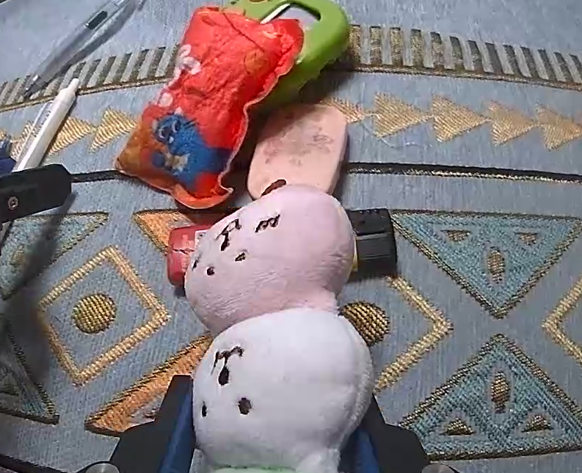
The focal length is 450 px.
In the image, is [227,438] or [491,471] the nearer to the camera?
[227,438]

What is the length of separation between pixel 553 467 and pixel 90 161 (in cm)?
22.7

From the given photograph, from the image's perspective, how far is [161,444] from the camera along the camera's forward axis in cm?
8.2

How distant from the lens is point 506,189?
167 millimetres

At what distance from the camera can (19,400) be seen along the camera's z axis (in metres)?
0.145

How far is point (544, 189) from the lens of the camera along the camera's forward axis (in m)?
0.166

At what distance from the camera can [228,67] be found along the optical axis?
0.161 metres

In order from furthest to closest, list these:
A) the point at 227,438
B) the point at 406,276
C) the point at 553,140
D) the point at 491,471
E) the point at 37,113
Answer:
the point at 37,113
the point at 553,140
the point at 406,276
the point at 491,471
the point at 227,438

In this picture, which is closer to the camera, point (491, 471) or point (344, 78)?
point (491, 471)

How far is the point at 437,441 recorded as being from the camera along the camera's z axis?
0.419ft

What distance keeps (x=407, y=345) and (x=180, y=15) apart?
21.1 centimetres

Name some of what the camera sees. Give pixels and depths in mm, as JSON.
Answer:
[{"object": "plush toy", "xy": [279, 382], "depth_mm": 88}]

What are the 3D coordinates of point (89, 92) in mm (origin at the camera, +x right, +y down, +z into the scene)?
(-108, -80, 220)

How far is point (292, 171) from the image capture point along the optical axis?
0.161 metres

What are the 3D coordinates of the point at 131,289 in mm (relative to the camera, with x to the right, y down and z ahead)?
(-60, 19, 163)

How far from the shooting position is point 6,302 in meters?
0.166

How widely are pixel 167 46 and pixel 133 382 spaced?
176 mm

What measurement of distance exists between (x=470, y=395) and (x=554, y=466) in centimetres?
4.1
